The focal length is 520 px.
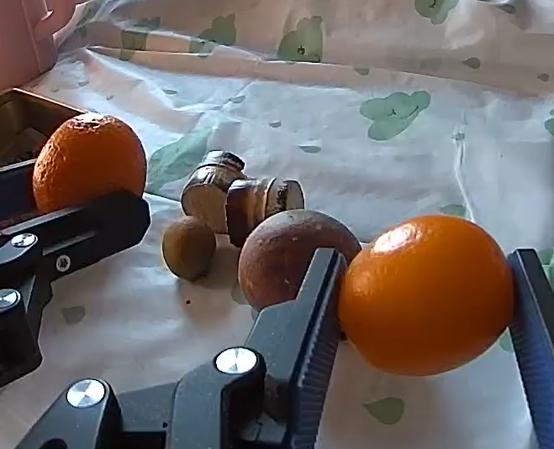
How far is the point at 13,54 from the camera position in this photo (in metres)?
0.504

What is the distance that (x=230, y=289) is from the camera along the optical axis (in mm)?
234

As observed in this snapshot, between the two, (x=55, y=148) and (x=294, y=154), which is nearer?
(x=55, y=148)

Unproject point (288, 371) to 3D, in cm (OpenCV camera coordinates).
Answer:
(0.1, 2.5, 8.5)

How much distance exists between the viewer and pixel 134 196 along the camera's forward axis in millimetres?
164

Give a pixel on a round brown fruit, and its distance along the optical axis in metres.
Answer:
[290,253], 0.184 metres

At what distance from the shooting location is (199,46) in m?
0.451

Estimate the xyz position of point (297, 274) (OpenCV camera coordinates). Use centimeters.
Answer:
(0.7, 1.7, 18.0)

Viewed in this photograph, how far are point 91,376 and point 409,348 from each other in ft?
0.514

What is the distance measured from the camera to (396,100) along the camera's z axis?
0.343m

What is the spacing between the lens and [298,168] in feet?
0.981

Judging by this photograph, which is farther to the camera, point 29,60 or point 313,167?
point 29,60

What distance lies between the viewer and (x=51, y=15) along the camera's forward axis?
0.497 m

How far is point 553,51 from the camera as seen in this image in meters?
0.318

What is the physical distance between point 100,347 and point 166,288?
0.045 metres

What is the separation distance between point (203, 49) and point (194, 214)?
24.0 centimetres

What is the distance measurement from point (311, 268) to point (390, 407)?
86 mm
